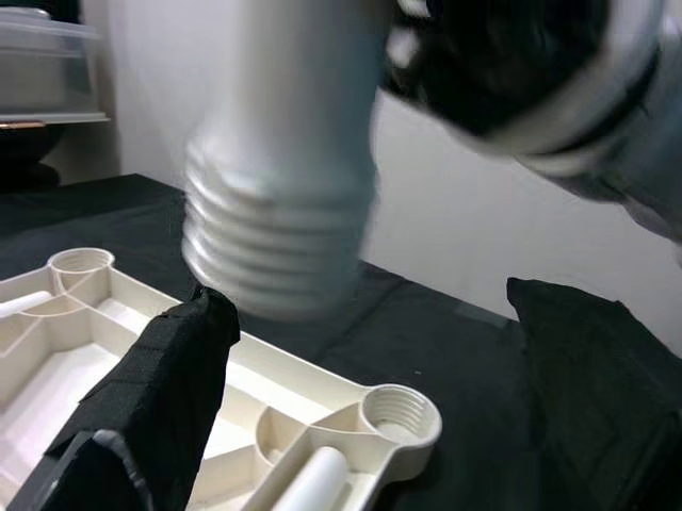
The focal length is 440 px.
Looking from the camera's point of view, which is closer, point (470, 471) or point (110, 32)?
point (470, 471)

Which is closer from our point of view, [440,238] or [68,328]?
[68,328]

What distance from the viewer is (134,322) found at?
0.377 meters

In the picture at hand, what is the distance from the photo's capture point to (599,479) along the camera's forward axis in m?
0.069

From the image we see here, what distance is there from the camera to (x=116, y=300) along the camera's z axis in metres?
0.399

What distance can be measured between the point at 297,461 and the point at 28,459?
0.539ft

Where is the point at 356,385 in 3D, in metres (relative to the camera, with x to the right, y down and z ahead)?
(0.006, 0.094, 0.300)

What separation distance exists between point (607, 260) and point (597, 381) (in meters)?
0.463

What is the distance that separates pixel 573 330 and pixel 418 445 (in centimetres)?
21.2

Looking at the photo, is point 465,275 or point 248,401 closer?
point 248,401

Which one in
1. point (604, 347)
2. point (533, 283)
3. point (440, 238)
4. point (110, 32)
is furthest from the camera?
point (110, 32)

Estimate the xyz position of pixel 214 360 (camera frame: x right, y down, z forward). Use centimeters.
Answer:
(-2.7, 2.2, 8.8)

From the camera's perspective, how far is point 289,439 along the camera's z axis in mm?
269

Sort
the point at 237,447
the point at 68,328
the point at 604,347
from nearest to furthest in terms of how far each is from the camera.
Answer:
the point at 604,347 < the point at 237,447 < the point at 68,328

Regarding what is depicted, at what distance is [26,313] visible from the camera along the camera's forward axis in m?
0.354

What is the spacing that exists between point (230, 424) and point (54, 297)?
0.211m

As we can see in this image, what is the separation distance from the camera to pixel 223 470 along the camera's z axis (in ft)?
0.805

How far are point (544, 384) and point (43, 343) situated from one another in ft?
1.246

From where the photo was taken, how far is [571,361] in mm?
79

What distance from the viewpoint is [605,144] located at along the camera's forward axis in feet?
0.483

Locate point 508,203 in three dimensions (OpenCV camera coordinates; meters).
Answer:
(0.183, -0.054, 0.491)

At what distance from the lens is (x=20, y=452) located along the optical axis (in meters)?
0.262
